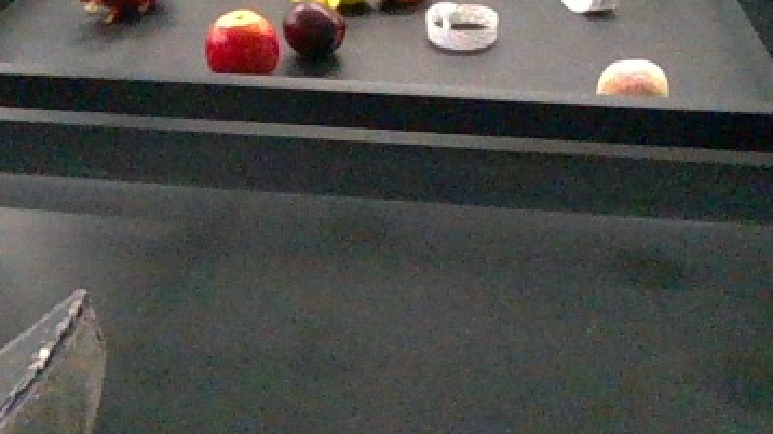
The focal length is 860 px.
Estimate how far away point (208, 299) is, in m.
0.75
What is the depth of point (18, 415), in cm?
8.1
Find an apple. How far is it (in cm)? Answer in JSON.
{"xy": [240, 44], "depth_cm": 106.9}
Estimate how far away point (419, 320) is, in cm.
71.9
